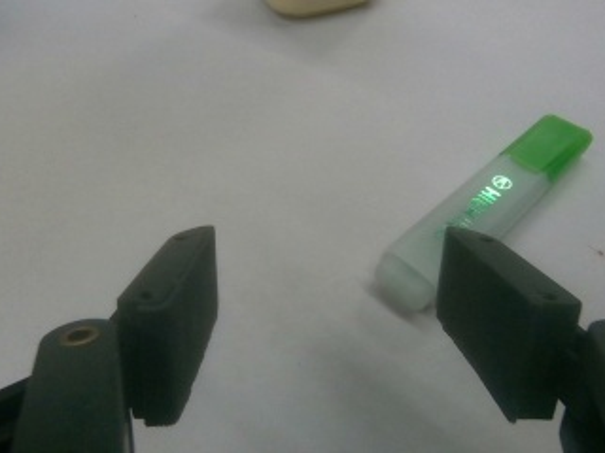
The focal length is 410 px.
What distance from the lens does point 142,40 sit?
0.868 ft

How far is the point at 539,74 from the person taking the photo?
235 mm

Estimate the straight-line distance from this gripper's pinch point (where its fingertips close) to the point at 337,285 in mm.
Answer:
46

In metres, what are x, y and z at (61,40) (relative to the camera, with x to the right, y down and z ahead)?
(-0.161, -0.124, 0.268)

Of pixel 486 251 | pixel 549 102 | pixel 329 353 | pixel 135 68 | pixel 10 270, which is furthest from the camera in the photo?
pixel 135 68

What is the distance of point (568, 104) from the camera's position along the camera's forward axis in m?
0.219

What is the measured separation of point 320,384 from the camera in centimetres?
13.4

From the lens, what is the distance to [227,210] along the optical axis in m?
0.177

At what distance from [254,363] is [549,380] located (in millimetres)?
92

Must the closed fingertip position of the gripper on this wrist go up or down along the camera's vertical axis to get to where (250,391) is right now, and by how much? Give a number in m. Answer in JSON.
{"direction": "down", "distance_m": 0.047}

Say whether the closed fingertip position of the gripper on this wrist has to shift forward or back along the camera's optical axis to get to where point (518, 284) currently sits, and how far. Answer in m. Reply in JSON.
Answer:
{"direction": "back", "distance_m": 0.039}

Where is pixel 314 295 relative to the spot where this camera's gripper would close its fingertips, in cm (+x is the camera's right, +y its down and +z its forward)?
(-0.2, 1.9, 4.0)

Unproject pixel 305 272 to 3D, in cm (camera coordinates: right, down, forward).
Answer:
(0.1, 1.8, 15.9)

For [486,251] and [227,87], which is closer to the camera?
[486,251]

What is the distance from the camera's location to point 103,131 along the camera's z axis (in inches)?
8.38

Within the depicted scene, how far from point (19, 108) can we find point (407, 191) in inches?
8.51

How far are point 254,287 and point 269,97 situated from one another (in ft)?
0.383

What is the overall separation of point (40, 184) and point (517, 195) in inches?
8.33

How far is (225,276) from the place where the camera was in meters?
0.158

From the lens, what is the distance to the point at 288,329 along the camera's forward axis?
14.5 cm

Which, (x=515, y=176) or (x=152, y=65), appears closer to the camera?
(x=515, y=176)

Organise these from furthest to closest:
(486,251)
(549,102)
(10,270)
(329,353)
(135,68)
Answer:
(135,68) → (549,102) → (10,270) → (329,353) → (486,251)

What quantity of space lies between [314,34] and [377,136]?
0.333 feet

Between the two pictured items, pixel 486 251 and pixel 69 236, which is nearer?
pixel 486 251

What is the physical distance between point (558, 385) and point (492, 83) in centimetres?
20.1

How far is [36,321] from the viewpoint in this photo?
0.148m

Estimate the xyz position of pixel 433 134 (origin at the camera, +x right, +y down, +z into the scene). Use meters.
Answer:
(0.065, -0.045, 0.205)
